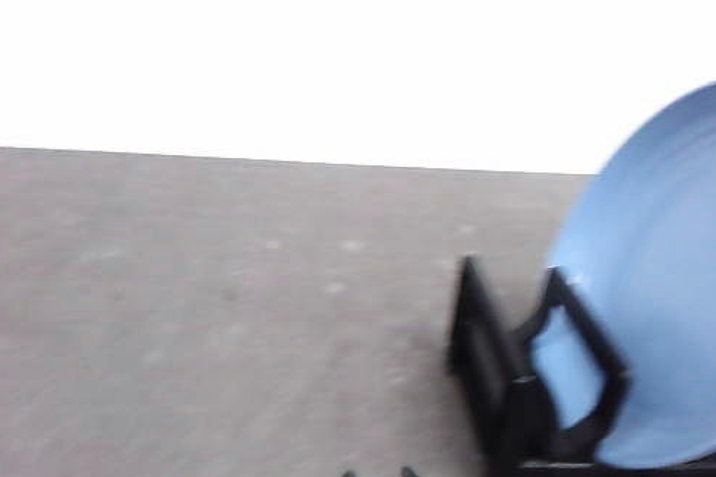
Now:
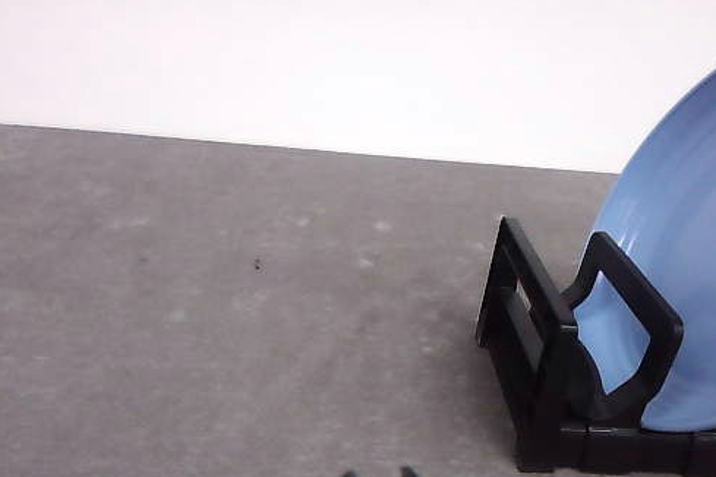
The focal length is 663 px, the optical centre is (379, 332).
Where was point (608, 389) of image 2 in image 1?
[567, 424]
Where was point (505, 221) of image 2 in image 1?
[469, 259]
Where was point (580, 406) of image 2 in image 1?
[540, 442]
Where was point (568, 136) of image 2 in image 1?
[531, 143]
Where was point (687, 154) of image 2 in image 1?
[638, 188]
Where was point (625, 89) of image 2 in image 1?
[585, 97]
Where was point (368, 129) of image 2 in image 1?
[335, 141]
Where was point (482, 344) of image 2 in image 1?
[450, 373]
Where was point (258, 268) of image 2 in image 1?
[232, 299]
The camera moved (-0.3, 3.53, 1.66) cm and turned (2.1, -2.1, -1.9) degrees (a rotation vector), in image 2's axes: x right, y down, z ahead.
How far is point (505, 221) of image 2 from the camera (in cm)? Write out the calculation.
Match in image 1: (469, 259)
Lens distortion: small
With the camera's turn undone = (469, 259) rotated by (-2.1, 2.1, 1.9) degrees = (496, 287)
Shift in y = 287 − 221 = 66 px
Pixels from centre = 287 − 332 = -45 px
Depth = (focal length × move down − pixels from centre × move ahead) ÷ shift = (663 × 3.53 − (-45) × 1.66) ÷ 66 = (2340.39 − (-74.7)) ÷ 66 = 2415.09 ÷ 66 = 36.6 cm
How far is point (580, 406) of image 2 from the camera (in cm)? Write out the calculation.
Match in image 1: (540, 442)
Lens distortion: small
With the camera's turn undone = (540, 442) rotated by (-2.1, 2.1, 1.9) degrees = (563, 474)
Shift in y = 474 − 406 = 68 px
Pixels from centre = 474 − 332 = 142 px
Depth = (focal length × move down − pixels from centre × move ahead) ÷ shift = (663 × 3.53 − 142 × 1.66) ÷ 68 = (2340.39 − 235.72) ÷ 68 = 2104.67 ÷ 68 = 31.0 cm
